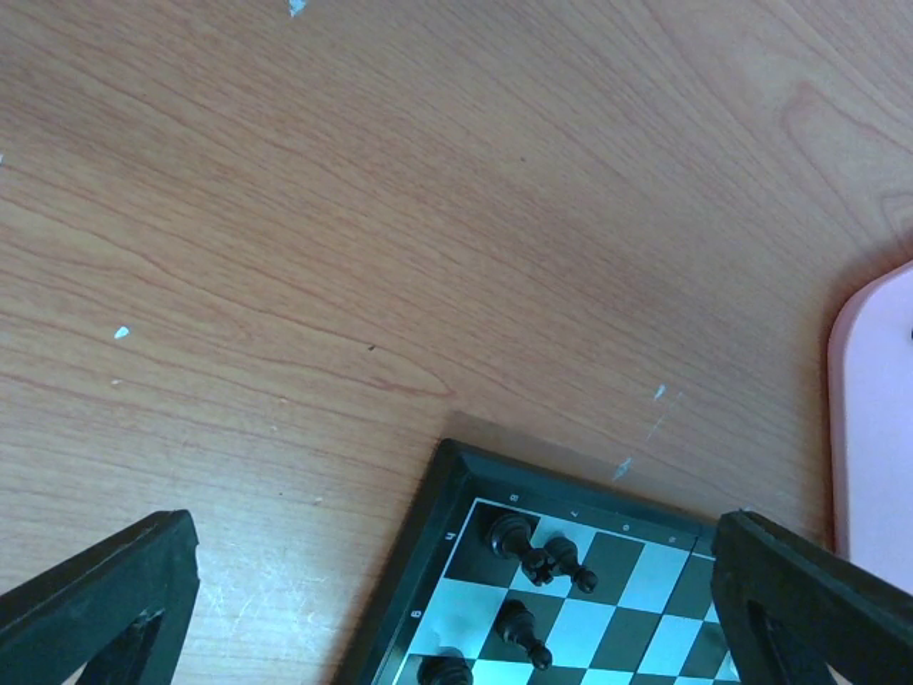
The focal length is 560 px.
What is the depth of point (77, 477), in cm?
16.2
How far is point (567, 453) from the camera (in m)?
0.24
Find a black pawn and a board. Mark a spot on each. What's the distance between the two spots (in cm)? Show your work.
Black pawn: at (588, 584), depth ≈ 20.6 cm
Board: at (648, 628), depth ≈ 26.2 cm
Gap in the image plane ≈ 6.2 cm
Depth gap = 26.2 - 20.6 = 5.6 cm
Distance = sqrt(gap in the image plane^2 + depth gap^2) = sqrt(6.2^2 + 5.6^2) = 8.4 cm
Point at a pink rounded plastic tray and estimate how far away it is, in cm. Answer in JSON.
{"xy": [870, 353], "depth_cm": 31.0}
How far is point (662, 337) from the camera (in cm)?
24.6
